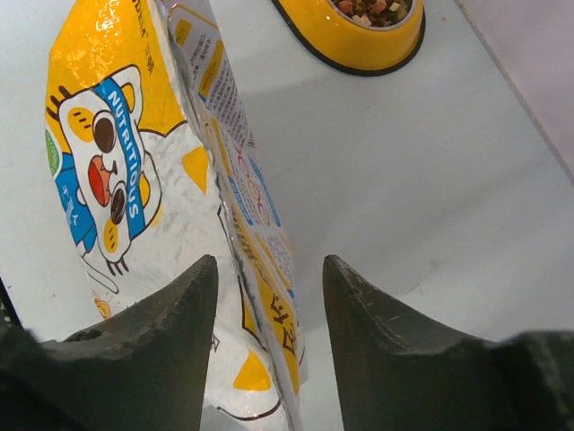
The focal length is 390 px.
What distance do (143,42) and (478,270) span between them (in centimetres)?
47.3

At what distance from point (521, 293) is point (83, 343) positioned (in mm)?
567

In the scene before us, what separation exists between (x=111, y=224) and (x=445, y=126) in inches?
18.53

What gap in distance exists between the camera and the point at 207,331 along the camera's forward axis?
124 mm

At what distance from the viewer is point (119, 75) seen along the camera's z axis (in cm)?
21.8

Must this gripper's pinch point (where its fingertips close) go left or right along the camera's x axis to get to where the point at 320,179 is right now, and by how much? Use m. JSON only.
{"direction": "right", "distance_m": 0.048}

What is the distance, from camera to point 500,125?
0.570 meters

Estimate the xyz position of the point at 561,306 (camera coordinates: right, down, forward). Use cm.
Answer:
(36.5, 12.1, 52.6)

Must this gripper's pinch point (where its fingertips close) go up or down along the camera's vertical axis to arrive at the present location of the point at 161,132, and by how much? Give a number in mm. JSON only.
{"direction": "up", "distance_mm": 60}

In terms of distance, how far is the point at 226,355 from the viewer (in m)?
0.179

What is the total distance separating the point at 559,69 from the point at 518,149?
11.8cm

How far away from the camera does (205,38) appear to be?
259 mm

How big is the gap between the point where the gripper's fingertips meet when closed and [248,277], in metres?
0.028

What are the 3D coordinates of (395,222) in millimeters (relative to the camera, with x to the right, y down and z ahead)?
(135, 8, 490)

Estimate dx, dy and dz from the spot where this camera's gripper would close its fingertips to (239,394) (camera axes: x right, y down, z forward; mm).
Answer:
(-15, 66, 30)

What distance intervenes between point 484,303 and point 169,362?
0.504 meters

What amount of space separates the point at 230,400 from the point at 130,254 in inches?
3.88

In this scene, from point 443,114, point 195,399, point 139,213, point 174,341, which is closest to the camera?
point 174,341

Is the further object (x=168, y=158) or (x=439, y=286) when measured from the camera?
(x=439, y=286)

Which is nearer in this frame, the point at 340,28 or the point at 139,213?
the point at 139,213

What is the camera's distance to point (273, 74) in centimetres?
49.4

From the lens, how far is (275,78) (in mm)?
494

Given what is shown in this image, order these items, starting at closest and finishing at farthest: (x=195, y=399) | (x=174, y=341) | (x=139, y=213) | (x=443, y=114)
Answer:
(x=174, y=341), (x=195, y=399), (x=139, y=213), (x=443, y=114)

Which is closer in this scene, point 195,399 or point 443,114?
point 195,399

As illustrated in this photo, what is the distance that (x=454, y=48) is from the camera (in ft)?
1.914

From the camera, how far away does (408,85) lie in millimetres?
545

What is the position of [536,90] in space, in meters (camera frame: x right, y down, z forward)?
(0.369, -0.186, 0.584)
